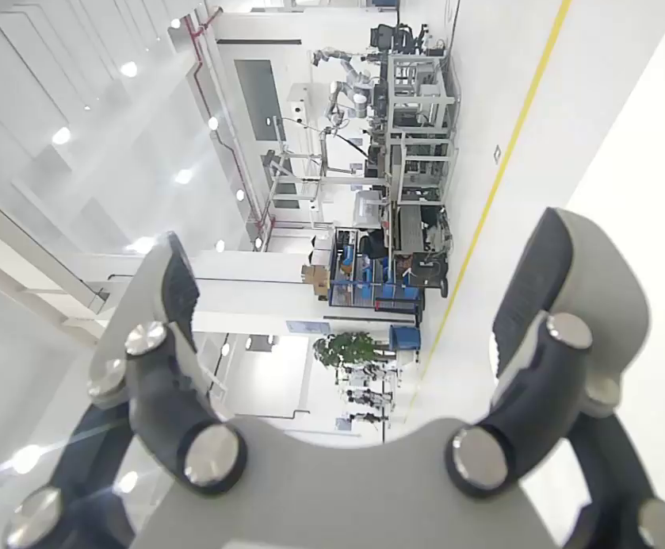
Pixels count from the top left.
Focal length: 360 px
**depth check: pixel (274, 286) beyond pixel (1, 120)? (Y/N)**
Y

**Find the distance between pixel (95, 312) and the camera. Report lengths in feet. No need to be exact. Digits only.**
17

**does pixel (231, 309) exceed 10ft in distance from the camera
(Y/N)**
Y

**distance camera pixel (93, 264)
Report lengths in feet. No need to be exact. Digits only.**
18

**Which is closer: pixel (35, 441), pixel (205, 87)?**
pixel (35, 441)

